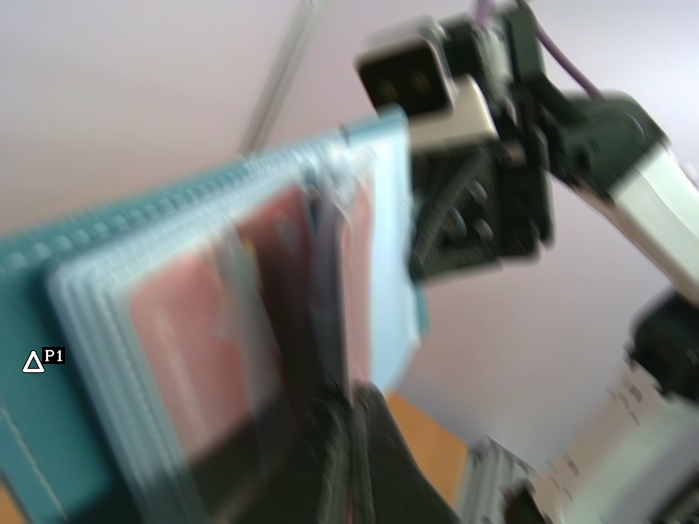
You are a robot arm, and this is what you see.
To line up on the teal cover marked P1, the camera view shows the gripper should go up.
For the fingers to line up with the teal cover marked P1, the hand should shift 45mm left.
